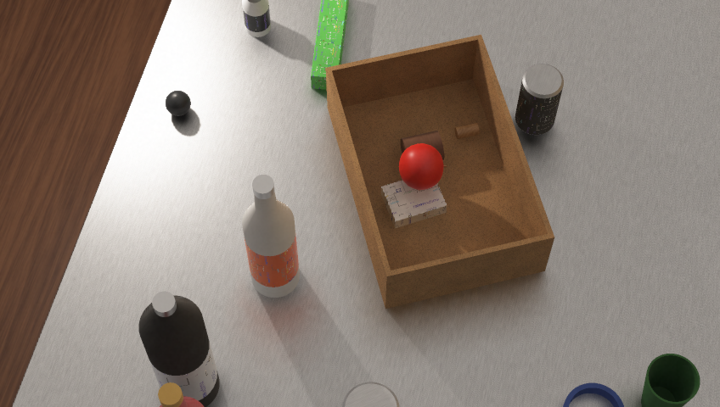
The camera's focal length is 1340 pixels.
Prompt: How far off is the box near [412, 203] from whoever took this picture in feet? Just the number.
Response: 7.0

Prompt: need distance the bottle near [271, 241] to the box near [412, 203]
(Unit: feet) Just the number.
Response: 1.0

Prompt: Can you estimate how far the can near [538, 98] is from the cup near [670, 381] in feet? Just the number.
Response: 1.6

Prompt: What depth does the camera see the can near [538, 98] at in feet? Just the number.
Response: 7.0

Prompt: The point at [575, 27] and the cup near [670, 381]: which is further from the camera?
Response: point at [575, 27]

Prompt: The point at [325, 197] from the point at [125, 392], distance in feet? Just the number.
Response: 1.5

